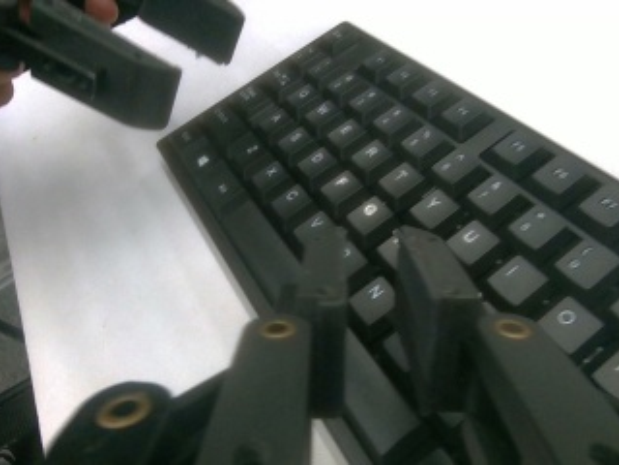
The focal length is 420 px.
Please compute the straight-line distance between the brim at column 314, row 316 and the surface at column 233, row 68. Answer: Not found
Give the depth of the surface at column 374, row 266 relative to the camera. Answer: Roughly 5.9 inches
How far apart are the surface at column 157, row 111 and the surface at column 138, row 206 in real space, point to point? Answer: Roughly 4.1 inches
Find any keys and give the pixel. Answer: column 455, row 167
